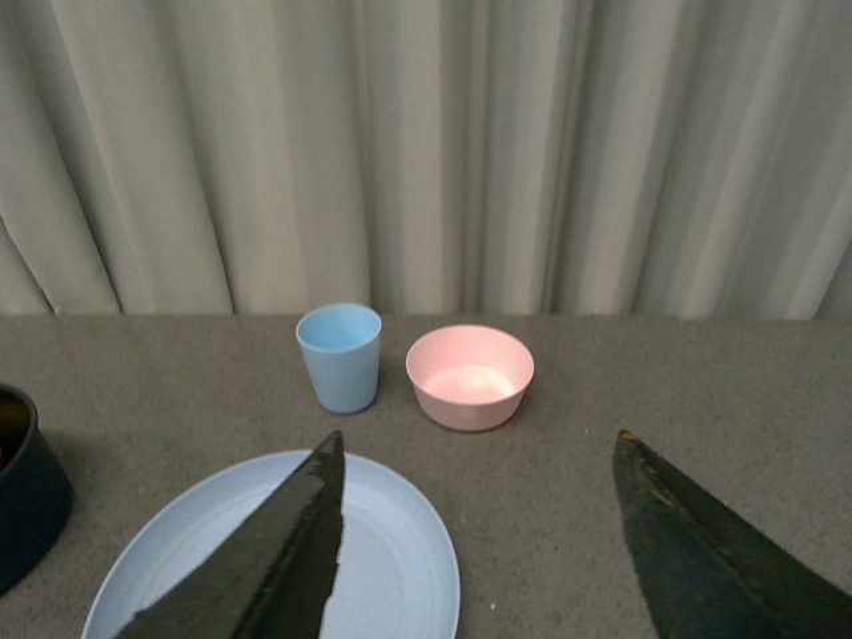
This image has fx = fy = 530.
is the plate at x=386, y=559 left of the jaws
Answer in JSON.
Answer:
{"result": true}
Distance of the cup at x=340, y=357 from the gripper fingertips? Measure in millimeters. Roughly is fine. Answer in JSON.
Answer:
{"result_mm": 365}
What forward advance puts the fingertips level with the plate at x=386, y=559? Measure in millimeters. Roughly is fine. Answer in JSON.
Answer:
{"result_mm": 160}
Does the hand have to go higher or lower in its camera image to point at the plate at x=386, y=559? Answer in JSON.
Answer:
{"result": "down"}
